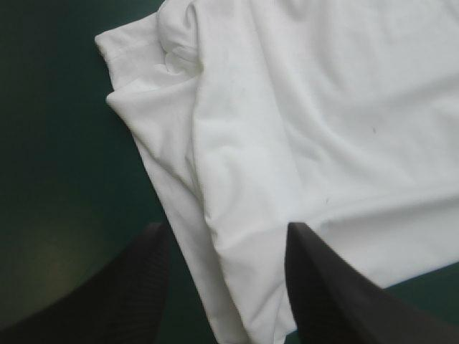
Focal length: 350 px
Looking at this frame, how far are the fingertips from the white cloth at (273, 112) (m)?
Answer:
about 0.195 m
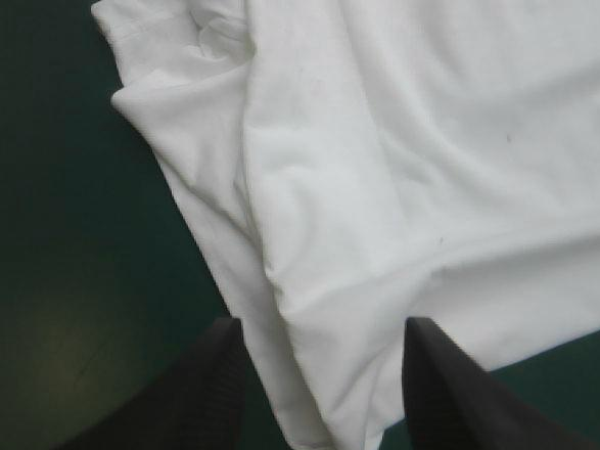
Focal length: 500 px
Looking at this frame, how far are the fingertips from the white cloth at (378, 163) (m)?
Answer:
about 0.187 m
